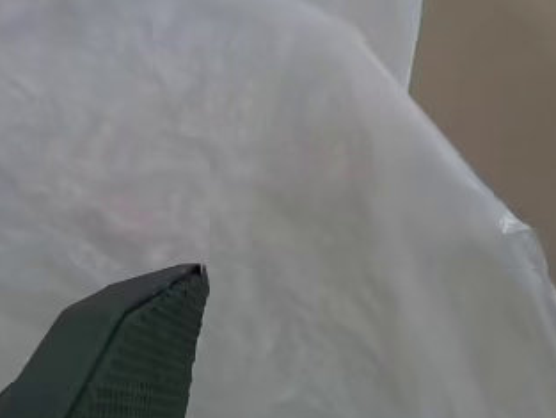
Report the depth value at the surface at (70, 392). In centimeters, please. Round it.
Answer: The depth is 7 centimeters.
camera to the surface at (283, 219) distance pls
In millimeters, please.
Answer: About 162 millimeters.
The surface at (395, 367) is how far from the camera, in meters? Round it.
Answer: It's 0.15 meters away.
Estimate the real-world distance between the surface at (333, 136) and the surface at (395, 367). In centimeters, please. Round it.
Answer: About 6 centimeters apart.
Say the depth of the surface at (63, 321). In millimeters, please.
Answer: Looks like 79 millimeters.
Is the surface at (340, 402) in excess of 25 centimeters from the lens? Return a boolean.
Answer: False
